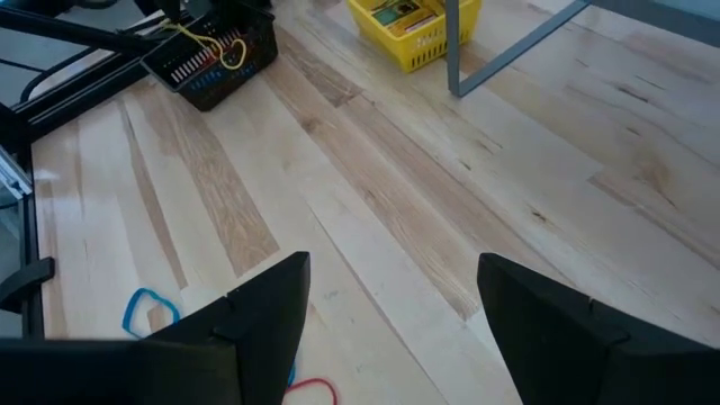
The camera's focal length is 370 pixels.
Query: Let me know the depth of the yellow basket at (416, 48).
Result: Depth: 38.7 centimeters.
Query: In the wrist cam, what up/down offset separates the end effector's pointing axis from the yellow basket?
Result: Roughly 7.4 centimeters up.
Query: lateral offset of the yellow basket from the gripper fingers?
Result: From here, 4.8 centimeters to the right.
